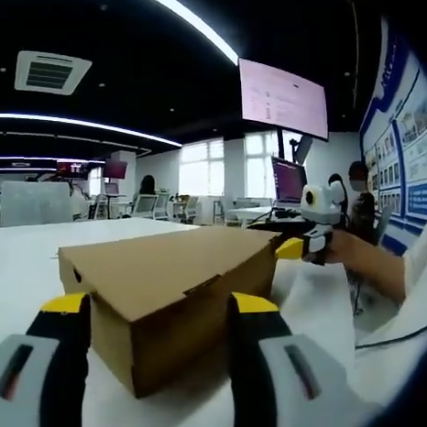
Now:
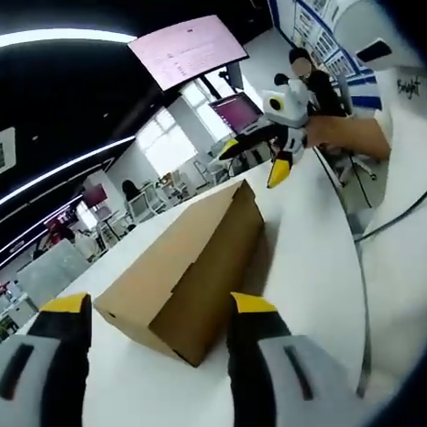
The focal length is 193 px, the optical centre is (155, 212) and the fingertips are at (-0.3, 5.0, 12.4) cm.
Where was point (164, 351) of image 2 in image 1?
[110, 361]
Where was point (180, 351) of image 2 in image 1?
[139, 370]
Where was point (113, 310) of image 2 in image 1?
[82, 268]
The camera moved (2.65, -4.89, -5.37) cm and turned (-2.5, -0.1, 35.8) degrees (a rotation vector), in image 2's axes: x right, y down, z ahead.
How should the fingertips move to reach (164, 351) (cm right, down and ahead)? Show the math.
Match in image 1: (110, 361)
Lens distortion: too large to triangulate
Depth by eye ≈ 18.3 cm
Right of the camera ≈ 1.1 cm
Down from the camera ≈ 16.3 cm
From the fingertips = (right, down, depth) - fingertips = (1.1, 16.3, 18.3) - (-0.3, 5.0, 12.4) = (1.4, 11.3, 5.9) cm
Between the fingers? no
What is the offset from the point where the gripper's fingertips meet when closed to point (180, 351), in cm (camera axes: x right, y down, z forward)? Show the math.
Match in image 1: (139, 370)
Lens distortion: too large to triangulate
Depth by eye ≈ 15.4 cm
Right of the camera ≈ 2.6 cm
Down from the camera ≈ 13.8 cm
From the fingertips = (right, down, depth) - fingertips = (2.6, 13.8, 15.4) - (-0.3, 5.0, 12.4) = (2.9, 8.8, 3.0) cm
Between the fingers? no
